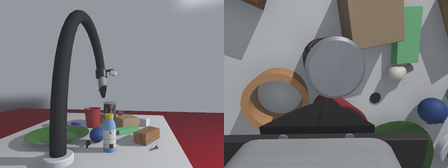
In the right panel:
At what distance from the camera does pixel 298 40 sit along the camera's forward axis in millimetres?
250

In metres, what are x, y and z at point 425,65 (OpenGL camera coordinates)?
(0.196, 0.041, -0.322)

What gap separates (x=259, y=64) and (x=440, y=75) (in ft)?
1.241

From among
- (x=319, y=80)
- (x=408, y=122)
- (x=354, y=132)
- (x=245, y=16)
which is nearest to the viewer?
(x=354, y=132)

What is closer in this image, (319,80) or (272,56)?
(319,80)

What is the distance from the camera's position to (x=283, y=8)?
232mm

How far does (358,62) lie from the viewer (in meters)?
0.155

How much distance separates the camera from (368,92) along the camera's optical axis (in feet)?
1.010

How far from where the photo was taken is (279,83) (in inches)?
10.30

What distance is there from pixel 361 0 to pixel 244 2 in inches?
6.80

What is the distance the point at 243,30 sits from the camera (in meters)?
0.228

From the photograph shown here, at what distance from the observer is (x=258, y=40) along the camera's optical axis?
23.6cm

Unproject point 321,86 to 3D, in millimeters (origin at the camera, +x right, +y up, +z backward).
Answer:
(-15, -3, -153)

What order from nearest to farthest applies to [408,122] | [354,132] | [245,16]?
[354,132] < [245,16] < [408,122]

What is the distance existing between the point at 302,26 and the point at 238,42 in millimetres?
103

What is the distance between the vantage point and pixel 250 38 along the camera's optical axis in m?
0.232

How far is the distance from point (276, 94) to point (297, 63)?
0.069m

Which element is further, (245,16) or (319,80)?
(245,16)

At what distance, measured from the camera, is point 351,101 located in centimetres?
30.5

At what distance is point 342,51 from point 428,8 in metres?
0.251

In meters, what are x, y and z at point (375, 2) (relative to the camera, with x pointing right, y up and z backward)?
(0.057, 0.116, -0.210)

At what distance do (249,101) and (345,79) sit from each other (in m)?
0.152
